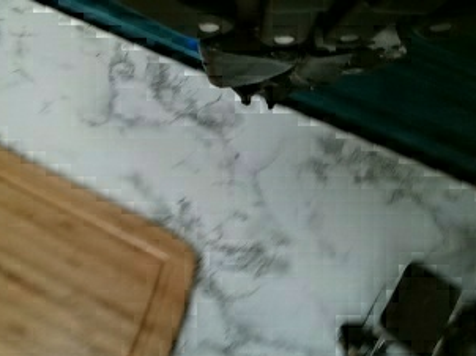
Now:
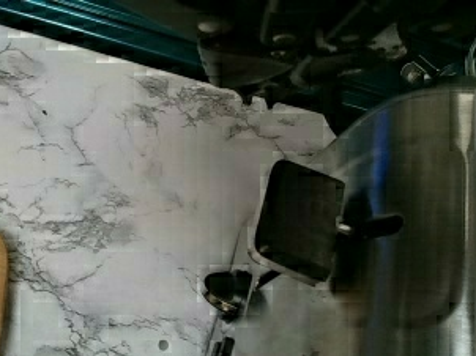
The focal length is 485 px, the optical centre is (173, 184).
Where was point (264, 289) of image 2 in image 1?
[386, 351]
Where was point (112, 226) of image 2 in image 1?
[272, 259]
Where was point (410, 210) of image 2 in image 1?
out of view
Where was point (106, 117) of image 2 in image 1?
[285, 167]
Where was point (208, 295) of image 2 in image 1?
[341, 340]
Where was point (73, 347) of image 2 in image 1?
[226, 348]
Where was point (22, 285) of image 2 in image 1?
[198, 290]
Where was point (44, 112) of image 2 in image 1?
[237, 156]
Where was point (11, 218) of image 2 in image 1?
[199, 236]
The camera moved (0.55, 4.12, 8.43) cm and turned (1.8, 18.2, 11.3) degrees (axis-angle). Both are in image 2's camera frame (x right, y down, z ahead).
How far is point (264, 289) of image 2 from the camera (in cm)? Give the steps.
Same point in image 1: (386, 351)
Lens distortion: small
With the camera's turn undone = (386, 351) rotated by (-1.8, -18.2, -11.3) degrees = (249, 325)
Shift in y = 325 - 289 = 36 px
Pixels from centre = 325 - 184 = 141 px
Depth = (focal length * move down - pixels from centre * move ahead) / shift = (485 * 4.12 - 141 * 8.43) / 36 = (1998.2 - 1188.63) / 36 = 809.57 / 36 = 22.5 cm
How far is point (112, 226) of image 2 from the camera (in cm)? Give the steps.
Same point in image 1: (272, 259)
Lens distortion: small
With the camera's turn undone = (272, 259) rotated by (-1.8, -18.2, -11.3) degrees = (132, 268)
Shift in y = 268 - 226 = 42 px
Pixels from centre = 268 - 184 = 84 px
Depth = (focal length * move down - pixels from centre * move ahead) / shift = (485 * 4.12 - 84 * 8.43) / 42 = (1998.2 - 708.12) / 42 = 1290.08 / 42 = 30.7 cm
